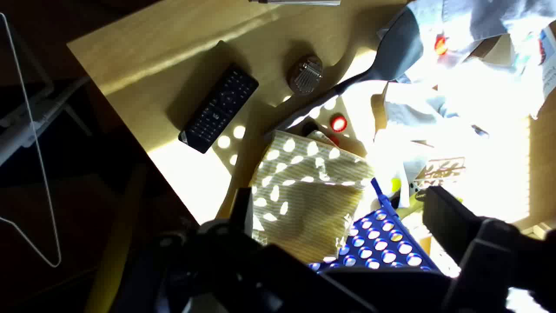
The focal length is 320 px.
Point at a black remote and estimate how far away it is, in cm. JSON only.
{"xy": [234, 88], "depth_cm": 51.2}
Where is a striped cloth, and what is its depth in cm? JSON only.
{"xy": [311, 177], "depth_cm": 62.6}
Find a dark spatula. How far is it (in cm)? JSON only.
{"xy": [400, 47], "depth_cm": 50.7}
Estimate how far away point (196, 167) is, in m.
0.613
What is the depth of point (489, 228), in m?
0.116
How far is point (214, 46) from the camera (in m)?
0.506
